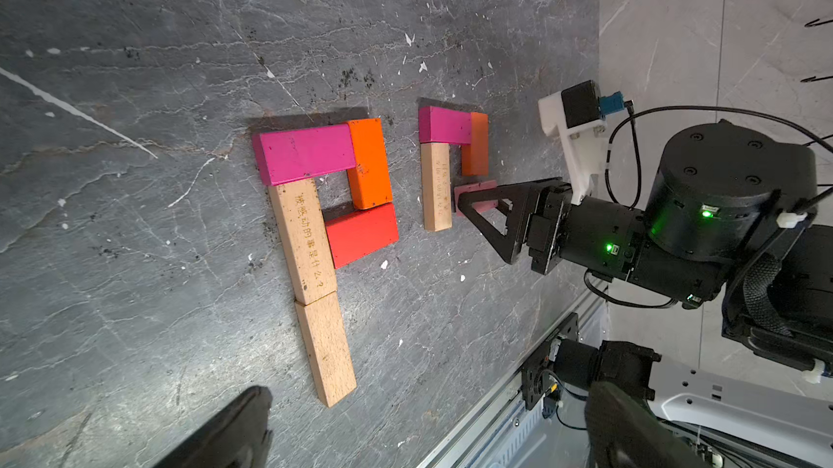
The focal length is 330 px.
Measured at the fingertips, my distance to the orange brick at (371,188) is 17cm.
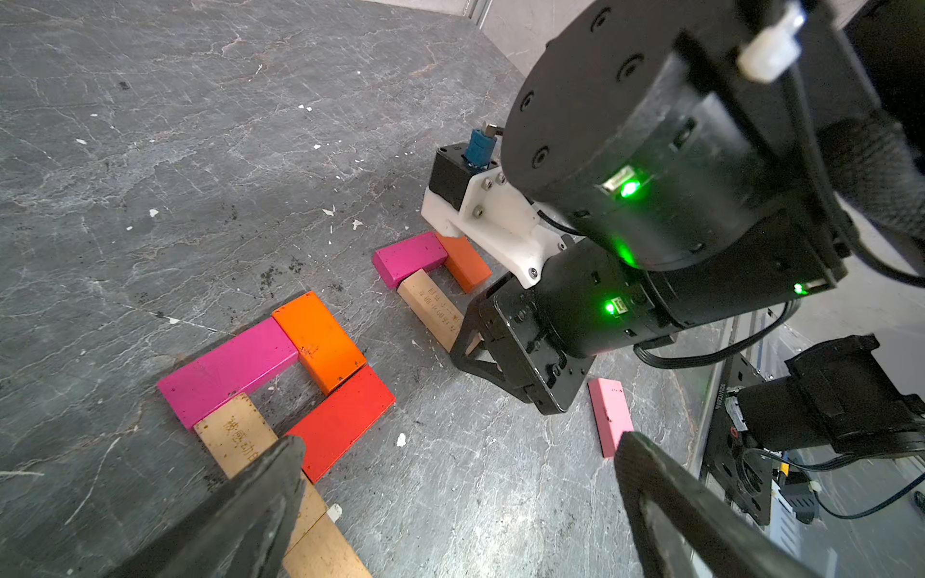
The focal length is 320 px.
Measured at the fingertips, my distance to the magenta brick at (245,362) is 15cm.
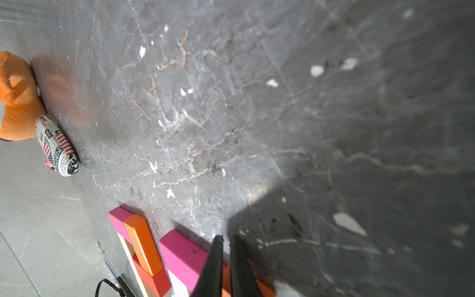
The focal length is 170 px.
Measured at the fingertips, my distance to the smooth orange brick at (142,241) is 13cm.
